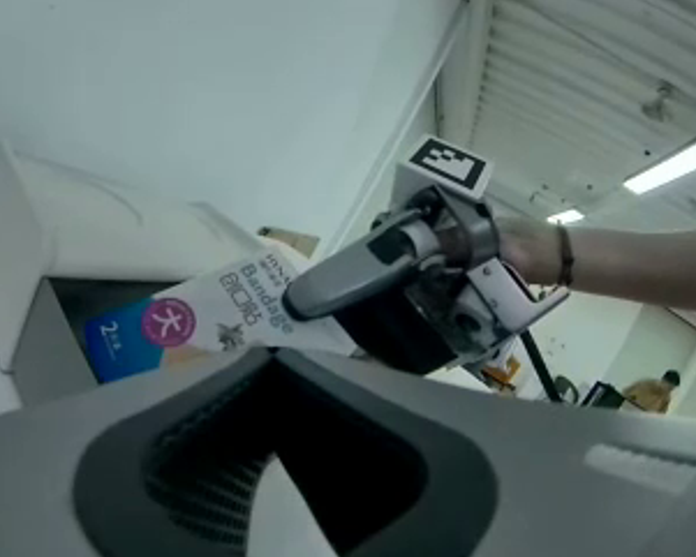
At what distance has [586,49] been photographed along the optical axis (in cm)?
198.7

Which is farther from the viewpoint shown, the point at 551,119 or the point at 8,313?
the point at 551,119

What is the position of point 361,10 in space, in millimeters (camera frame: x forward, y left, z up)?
(926, -84, 857)

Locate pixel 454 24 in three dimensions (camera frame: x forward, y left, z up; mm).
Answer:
(1873, -774, 1574)

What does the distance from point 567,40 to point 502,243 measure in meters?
2.794

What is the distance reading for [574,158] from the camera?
3.695 m

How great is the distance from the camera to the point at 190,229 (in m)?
0.301

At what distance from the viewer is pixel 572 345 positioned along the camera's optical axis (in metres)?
4.826

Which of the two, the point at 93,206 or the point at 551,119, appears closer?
the point at 93,206

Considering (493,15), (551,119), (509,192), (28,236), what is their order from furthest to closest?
(509,192) → (551,119) → (493,15) → (28,236)

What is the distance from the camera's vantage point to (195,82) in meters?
0.570

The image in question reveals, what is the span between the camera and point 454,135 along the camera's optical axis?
4.689 meters

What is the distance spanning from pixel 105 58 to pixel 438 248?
54.9 centimetres

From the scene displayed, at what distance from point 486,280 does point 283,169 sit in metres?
0.996

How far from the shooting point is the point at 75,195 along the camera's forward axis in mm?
195

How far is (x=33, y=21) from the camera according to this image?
0.822 ft

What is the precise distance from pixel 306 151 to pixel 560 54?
2398 millimetres

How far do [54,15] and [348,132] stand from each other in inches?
48.94

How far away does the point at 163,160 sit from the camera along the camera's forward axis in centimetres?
63.1

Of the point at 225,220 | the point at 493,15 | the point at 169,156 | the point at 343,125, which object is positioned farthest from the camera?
the point at 493,15

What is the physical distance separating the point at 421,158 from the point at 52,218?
25.9 centimetres

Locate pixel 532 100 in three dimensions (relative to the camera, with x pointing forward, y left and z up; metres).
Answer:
(3.065, -1.912, 1.623)

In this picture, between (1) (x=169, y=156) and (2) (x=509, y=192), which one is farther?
(2) (x=509, y=192)
